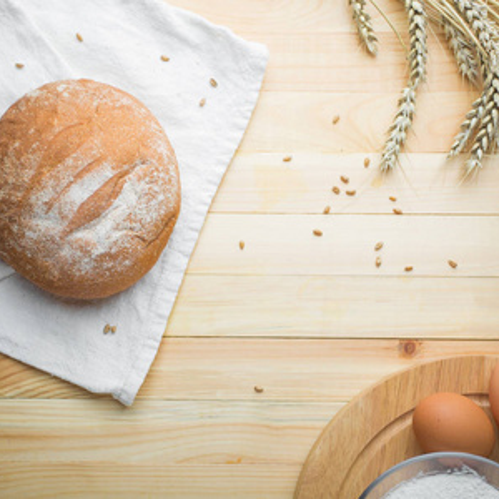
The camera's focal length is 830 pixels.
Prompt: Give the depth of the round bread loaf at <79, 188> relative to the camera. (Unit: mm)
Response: About 515 mm.

